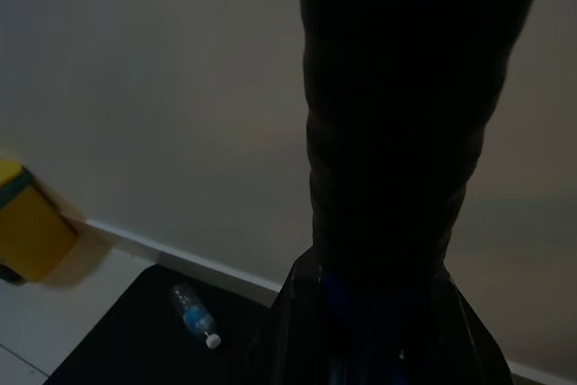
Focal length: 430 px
The width across the plastic bottle works out to 6 cm.
